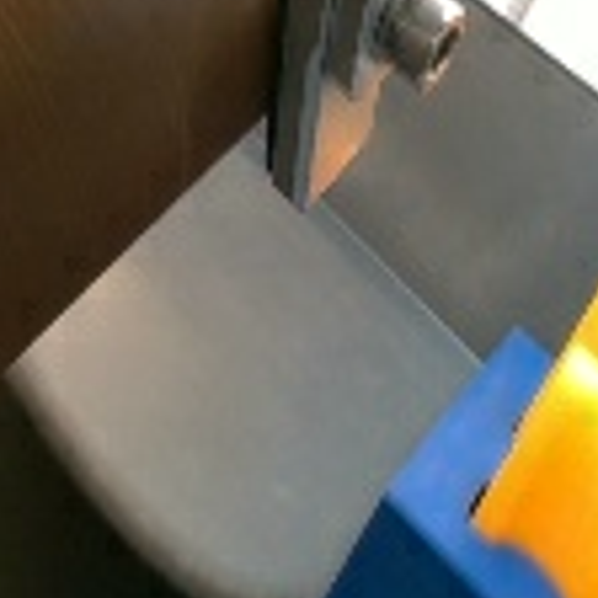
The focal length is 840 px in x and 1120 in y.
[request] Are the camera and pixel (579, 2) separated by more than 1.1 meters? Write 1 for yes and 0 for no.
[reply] 0
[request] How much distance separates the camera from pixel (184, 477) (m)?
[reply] 0.306 meters.
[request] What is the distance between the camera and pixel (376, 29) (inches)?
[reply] 4.5 inches.
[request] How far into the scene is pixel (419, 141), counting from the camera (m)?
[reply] 0.591 meters.
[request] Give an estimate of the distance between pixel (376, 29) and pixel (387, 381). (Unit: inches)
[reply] 14.1 inches.
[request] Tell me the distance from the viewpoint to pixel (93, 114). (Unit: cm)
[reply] 9.7 centimeters.
